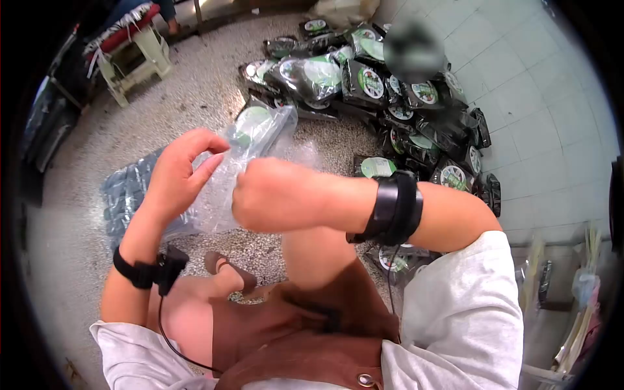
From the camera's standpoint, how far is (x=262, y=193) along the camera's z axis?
18.3 cm

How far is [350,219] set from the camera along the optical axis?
7.61 inches

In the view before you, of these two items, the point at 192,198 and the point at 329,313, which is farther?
the point at 329,313

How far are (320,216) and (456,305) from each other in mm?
169

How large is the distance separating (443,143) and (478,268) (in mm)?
710

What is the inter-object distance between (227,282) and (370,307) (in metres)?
0.418

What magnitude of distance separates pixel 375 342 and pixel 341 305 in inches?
4.91

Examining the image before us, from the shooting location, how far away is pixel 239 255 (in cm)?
71.9

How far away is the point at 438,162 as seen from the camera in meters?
0.790

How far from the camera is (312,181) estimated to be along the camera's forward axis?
0.188 m

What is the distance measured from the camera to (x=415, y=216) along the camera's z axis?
7.29 inches

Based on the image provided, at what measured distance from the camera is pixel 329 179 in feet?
0.625

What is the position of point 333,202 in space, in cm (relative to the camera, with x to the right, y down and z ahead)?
(1.2, -0.4, 18.9)

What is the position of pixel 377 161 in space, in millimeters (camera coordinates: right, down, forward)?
(240, -191, 811)

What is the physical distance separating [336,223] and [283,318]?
22.6 centimetres

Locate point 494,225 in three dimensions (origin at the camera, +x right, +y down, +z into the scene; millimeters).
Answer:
(210, 23, 172)

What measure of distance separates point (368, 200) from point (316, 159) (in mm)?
689

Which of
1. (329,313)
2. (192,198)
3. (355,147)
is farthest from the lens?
(355,147)

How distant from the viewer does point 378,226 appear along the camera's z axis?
0.195 meters

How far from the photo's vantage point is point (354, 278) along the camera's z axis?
35.5 cm

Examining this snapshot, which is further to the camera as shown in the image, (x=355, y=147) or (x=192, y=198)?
(x=355, y=147)

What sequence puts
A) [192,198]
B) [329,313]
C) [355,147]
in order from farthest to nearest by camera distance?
1. [355,147]
2. [329,313]
3. [192,198]
